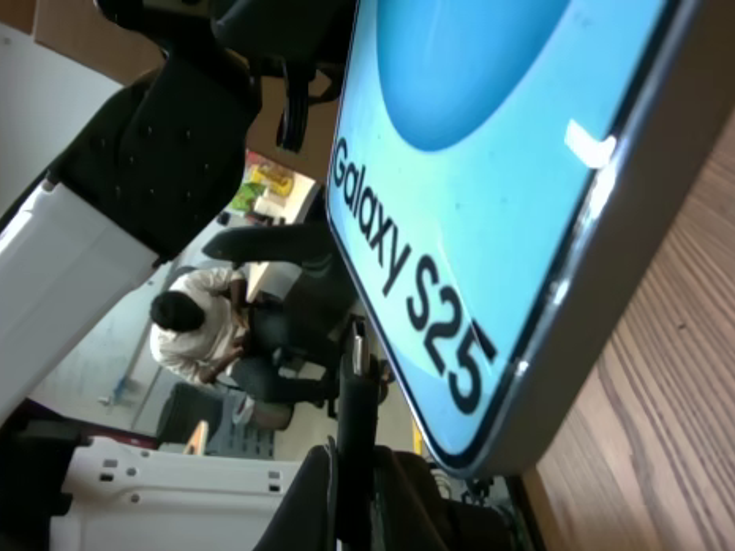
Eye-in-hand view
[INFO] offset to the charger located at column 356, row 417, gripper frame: Right: 0.001 m, up: 0.014 m, back: 0.002 m
